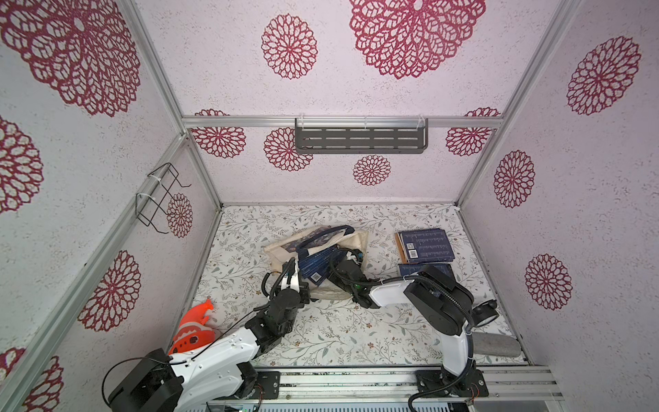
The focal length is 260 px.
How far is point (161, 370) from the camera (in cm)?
46.4
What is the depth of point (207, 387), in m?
0.544
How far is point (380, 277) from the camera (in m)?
0.988
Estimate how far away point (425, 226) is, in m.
1.162
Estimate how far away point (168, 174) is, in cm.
85.0
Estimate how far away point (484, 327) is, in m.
0.865
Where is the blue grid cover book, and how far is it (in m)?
(432, 245), 1.014 m
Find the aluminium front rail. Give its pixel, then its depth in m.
(350, 386), 0.770 m
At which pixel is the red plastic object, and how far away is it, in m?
(193, 334), 0.766 m
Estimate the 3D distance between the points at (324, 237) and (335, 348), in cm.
37.8
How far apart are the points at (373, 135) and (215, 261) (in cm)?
79.3
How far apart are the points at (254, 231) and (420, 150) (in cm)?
76.0
